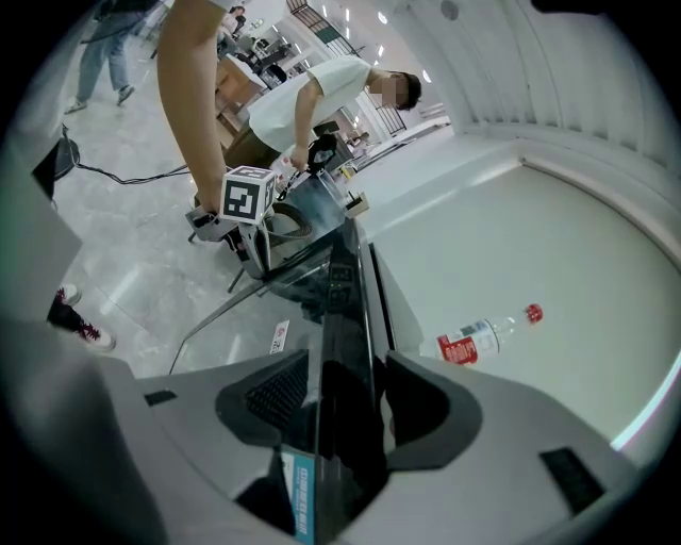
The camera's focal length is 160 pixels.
Estimate how far from the lens the bottle seen at (484,334) is. Give it in inches. Digits only.
Answer:
7.7
Estimate how far from the lens the spot at pixel (375,190) is. Give it in inches. Digits only.
Answer:
66.3
What is the depth separation between the spot at pixel (447,307) and the spot at pixel (460,191), the farther of the two, in inches? Digits only.
Answer:
17.8
What's the distance from my viewpoint to the spot at pixel (367,128), in inches? Digits only.
Answer:
187.7
How far do you reckon the spot at pixel (220,232) is from the bottle seen at (484,334), in inches? Digits only.
Answer:
18.0
Need the closer of the spot at pixel (220,232) and the spot at pixel (455,192) to the camera.
Answer:
spot at pixel (220,232)
i need the depth for the spot at pixel (457,196)
Give it in inches. Digits only.
Answer:
44.0
